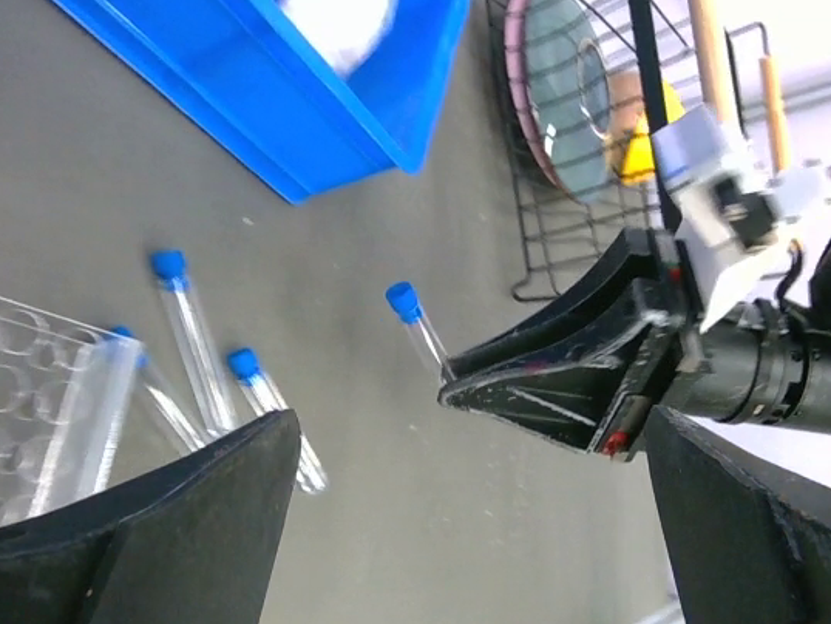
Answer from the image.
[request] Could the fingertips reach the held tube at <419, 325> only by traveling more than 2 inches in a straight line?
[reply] yes
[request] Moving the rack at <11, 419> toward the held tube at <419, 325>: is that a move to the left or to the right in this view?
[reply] right
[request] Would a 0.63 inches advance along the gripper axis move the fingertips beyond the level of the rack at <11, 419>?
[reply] no
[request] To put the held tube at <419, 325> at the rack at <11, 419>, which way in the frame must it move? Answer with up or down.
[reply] down
